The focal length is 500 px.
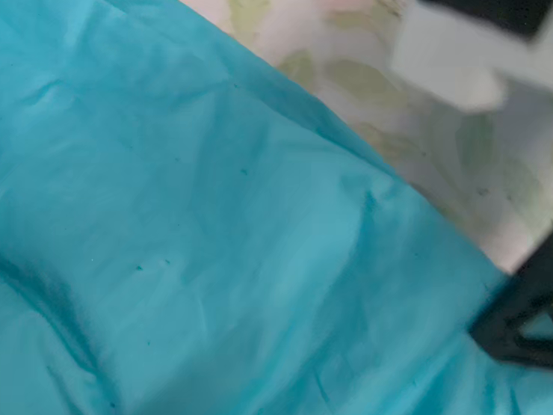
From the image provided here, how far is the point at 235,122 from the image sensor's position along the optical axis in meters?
0.225

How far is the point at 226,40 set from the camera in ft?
0.877

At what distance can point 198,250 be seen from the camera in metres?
0.204

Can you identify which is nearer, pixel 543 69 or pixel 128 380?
pixel 543 69

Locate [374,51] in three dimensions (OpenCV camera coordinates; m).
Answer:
(0.057, -0.091, 0.318)

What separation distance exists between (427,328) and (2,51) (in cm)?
22.9

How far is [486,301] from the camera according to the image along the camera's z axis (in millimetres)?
206

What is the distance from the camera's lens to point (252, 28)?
0.309m

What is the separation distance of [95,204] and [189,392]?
83 mm

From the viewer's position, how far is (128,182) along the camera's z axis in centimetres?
21.6

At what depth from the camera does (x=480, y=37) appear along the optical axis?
11.7 cm

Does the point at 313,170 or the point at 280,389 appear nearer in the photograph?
the point at 280,389

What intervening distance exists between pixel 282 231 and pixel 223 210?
27mm

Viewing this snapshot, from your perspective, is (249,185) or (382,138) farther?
(382,138)

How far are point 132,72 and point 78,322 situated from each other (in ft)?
0.378

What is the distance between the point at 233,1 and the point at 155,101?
0.115m

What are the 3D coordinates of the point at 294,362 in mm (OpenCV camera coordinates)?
(5, 54, 195)

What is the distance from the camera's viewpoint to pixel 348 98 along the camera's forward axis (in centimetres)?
30.2

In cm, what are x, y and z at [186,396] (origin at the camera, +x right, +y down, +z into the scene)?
(-3.4, 6.4, 18.3)

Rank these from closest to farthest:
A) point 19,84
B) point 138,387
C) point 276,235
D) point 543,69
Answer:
point 543,69 < point 138,387 < point 276,235 < point 19,84

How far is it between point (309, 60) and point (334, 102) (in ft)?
0.101

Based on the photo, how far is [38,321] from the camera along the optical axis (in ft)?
0.609

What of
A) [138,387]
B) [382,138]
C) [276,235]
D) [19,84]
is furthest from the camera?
[382,138]
